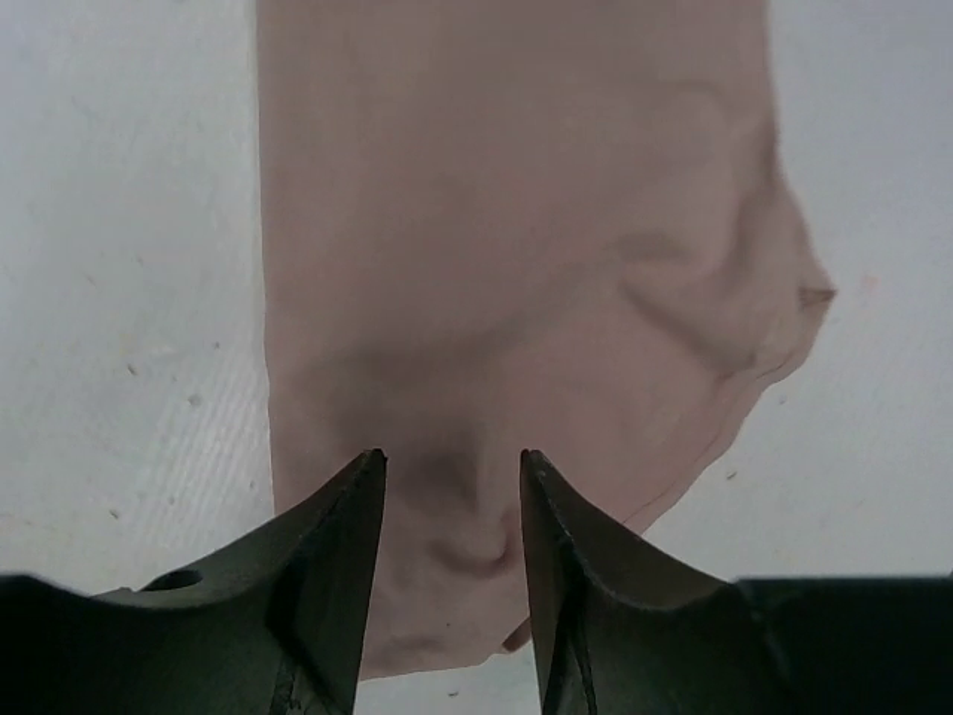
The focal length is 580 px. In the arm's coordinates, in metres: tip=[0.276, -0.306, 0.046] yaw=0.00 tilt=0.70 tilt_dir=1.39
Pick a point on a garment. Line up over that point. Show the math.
Garment: at (538, 239)
Where the gripper would land: (439, 417)
Error right in the picture ≈ 0.032 m
Error up in the picture ≈ 0.058 m
Picture right, in the arm's axes = (cos(yaw), sin(yaw)) = (cos(0.00), sin(0.00)) = (1.000, 0.000)
Picture up, in the arm's axes = (-sin(yaw), cos(yaw)) = (0.000, 1.000)
Move = error right × picture right + error up × picture up = 0.032 × (1.000, 0.000) + 0.058 × (0.000, 1.000) = (0.032, 0.058) m
Goal = tip + move = (0.276, -0.306) + (0.032, 0.058) = (0.308, -0.248) m
Distance to move = √(0.032² + 0.058²) = 0.066 m
Lined up already (within 0.02 m)? 0.066 ≥ 0.02, so no
